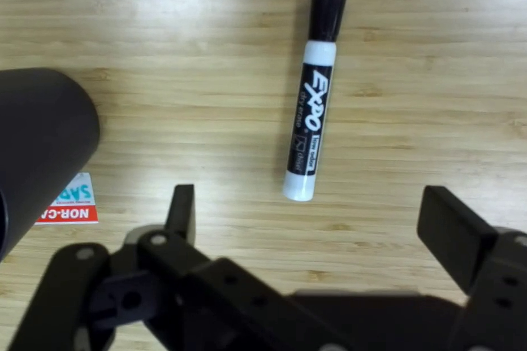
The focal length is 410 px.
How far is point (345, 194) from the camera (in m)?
0.270
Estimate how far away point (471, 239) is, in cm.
12.8
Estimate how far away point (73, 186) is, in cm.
28.3
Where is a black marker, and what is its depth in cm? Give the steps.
Pixel: (312, 113)
Edge pixels: (299, 90), (329, 95)
Span in the image = √((329 - 299)² + (95 - 90)²) = 30 px
Actual span ≈ 1.7 cm
Depth = focal length · actual span / span in the image = 410 · 1.7 / 30 = 23.2 cm
